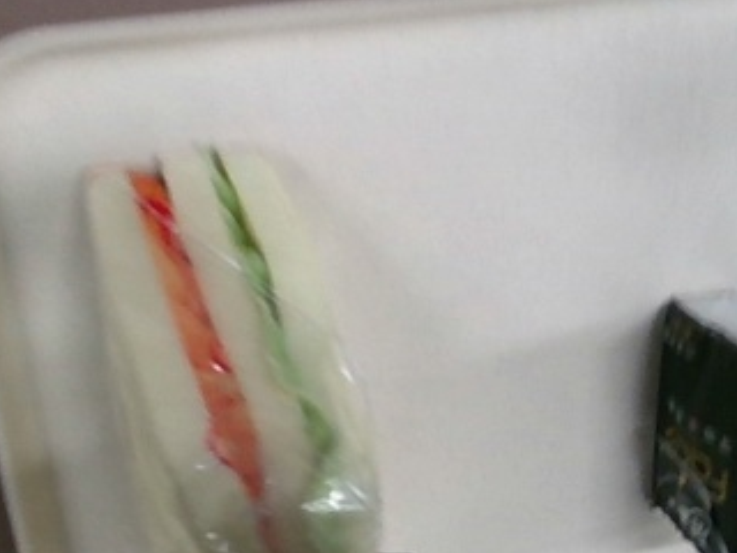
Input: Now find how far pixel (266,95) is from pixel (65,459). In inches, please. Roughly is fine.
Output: 5 inches or so.
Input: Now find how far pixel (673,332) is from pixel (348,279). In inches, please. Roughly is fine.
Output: 4 inches or so.
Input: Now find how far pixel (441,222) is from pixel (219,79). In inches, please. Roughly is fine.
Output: 3 inches or so.
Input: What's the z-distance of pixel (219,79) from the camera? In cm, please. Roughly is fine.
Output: Around 23 centimeters.
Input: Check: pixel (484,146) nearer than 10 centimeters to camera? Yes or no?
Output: No.
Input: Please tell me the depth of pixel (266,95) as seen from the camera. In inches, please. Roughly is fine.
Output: Pixel (266,95) sits about 9 inches away.
